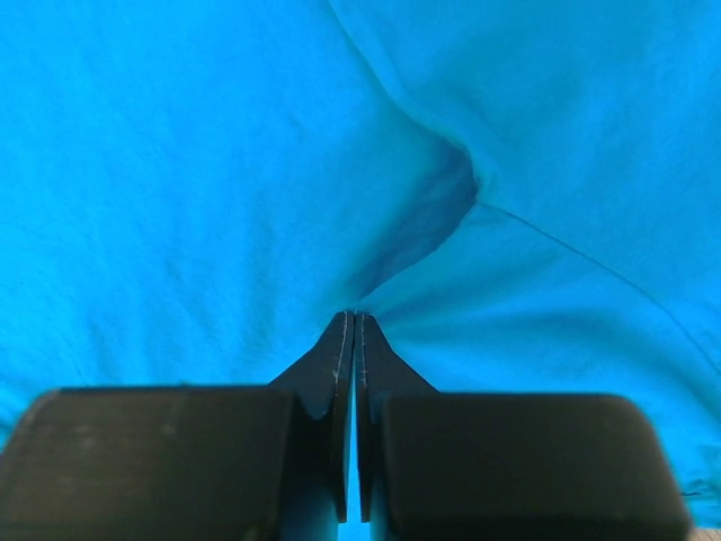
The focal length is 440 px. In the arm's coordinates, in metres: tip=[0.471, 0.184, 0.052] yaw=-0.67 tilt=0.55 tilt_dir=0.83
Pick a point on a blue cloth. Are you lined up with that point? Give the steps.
Blue cloth: at (489, 175)
Where the gripper would land: (351, 289)
Gap right in the image ≈ 0.049 m
Gap up in the image ≈ 0.046 m
Image right, in the arm's axes = (cos(yaw), sin(yaw)) = (cos(-0.67), sin(-0.67)) = (0.784, -0.621)
Image up, in the arm's axes = (-sin(yaw), cos(yaw)) = (0.621, 0.784)
Move = gap right × image right + gap up × image up = 0.049 × (0.784, -0.621) + 0.046 × (0.621, 0.784) = (0.067, 0.006) m
New position = tip + move = (0.471, 0.184) + (0.067, 0.006) = (0.538, 0.190) m
Length of the move = √(0.067² + 0.006²) = 0.067 m
Lined up (within 0.02 m)? 0.067 ≥ 0.02, so no
